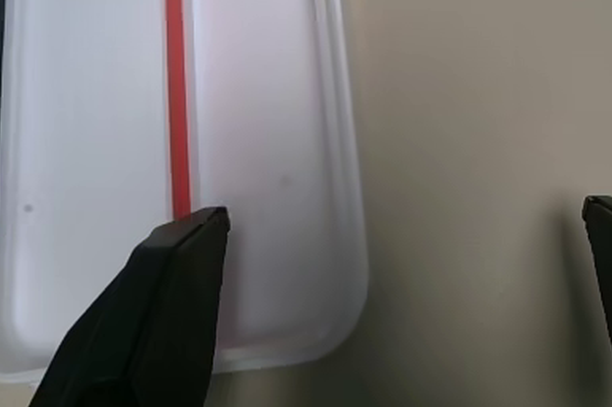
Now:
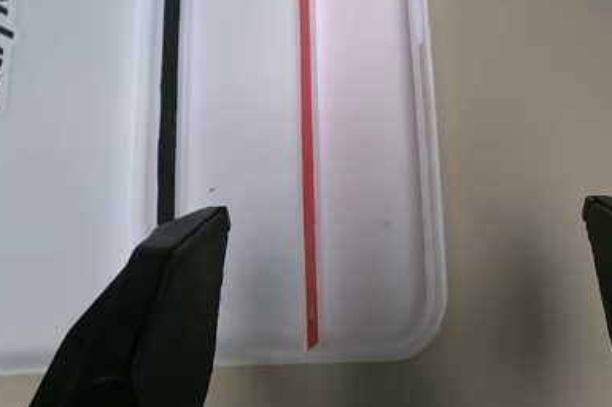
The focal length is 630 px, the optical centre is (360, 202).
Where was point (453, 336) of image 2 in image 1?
out of view
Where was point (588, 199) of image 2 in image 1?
on the gripper
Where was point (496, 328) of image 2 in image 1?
out of view
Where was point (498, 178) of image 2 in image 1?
out of view
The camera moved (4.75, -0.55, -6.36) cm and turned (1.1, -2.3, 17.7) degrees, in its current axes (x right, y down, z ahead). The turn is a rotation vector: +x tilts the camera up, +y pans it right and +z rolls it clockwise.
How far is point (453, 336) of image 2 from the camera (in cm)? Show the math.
Match in image 1: out of view, so can't triangulate
Estimated depth ≈ 17.8 cm
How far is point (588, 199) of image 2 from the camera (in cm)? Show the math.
Match in image 1: it moves with the camera, so can't triangulate
Estimated depth ≈ 11.8 cm
